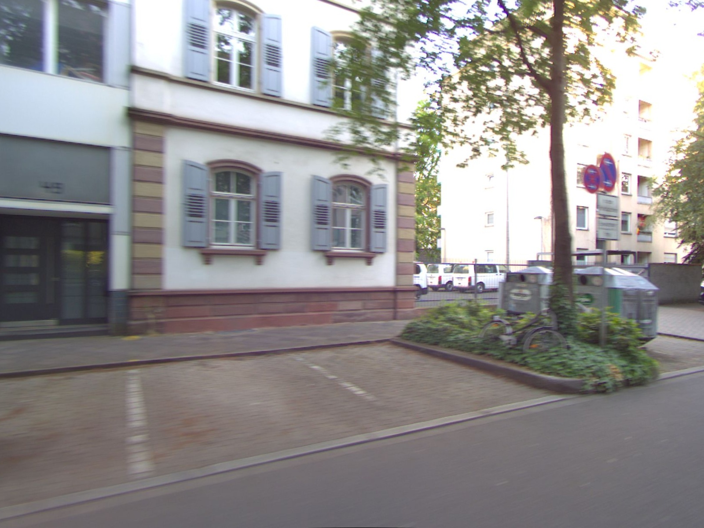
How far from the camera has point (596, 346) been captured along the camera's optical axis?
6.32 metres

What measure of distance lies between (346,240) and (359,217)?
76 cm

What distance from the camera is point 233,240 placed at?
425 inches

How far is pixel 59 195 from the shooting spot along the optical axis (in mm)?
8661

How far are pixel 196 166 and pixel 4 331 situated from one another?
15.4 ft

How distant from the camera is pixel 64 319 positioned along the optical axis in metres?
9.46

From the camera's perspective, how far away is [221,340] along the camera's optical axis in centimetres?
844

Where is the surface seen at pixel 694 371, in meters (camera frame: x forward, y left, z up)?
(6.68, -5.42, -1.63)

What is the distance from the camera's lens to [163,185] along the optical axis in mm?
9369

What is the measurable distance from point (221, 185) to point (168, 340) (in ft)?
13.1

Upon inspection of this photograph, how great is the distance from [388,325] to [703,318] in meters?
10.5

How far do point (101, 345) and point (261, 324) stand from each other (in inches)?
133

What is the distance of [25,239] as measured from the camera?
9233 millimetres

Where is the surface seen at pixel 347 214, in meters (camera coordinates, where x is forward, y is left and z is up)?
(12.37, 0.11, 1.36)

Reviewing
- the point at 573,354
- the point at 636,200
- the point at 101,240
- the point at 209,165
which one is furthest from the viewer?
the point at 636,200

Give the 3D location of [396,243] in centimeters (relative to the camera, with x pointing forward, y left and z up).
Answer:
(1210, -124, 54)

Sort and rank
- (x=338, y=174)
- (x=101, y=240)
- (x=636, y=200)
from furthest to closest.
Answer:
(x=636, y=200), (x=338, y=174), (x=101, y=240)

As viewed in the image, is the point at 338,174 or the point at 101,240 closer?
the point at 101,240

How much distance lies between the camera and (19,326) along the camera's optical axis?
901 centimetres

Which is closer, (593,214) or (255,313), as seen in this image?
(593,214)

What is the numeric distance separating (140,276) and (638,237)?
35528mm

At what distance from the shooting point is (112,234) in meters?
8.96
